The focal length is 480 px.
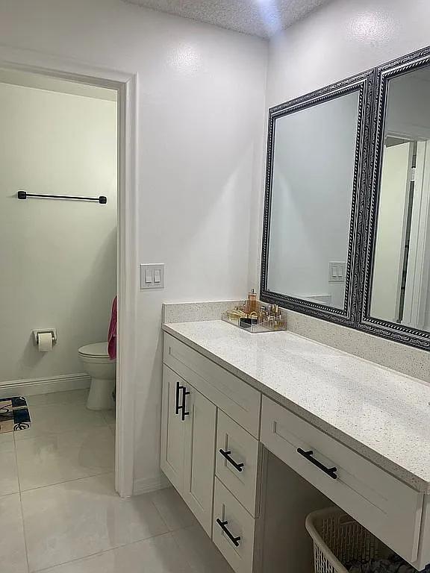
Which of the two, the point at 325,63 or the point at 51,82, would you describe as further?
the point at 51,82

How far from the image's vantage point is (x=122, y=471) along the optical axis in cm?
242

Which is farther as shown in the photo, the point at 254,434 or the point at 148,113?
the point at 148,113

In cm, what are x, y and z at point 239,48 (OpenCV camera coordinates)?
(12, -120, 244)

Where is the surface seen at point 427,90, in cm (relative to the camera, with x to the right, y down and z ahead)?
(73, -67, 165)

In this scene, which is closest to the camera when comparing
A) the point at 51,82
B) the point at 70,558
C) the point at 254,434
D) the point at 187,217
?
the point at 254,434

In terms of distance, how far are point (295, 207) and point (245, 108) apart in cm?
60

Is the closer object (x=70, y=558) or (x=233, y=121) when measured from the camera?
(x=70, y=558)

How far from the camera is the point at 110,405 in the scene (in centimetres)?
348

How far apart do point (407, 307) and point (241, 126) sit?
1.30 meters

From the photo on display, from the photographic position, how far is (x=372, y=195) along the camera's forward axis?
1.90 metres

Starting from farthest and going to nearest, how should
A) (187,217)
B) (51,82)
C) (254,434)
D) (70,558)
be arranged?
(51,82)
(187,217)
(70,558)
(254,434)

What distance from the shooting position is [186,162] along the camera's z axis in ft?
7.88

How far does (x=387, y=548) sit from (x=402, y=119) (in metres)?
1.58

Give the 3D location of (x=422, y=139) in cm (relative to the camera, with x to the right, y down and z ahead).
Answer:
(72, -51, 168)

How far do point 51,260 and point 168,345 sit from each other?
172 cm

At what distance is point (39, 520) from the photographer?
2201 millimetres

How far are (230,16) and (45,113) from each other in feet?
6.03

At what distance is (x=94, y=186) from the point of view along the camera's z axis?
3.76 meters

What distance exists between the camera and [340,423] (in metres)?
1.30

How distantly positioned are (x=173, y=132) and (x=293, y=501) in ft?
5.63

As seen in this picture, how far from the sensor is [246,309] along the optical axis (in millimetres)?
2598

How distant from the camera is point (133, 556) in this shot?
78.8 inches
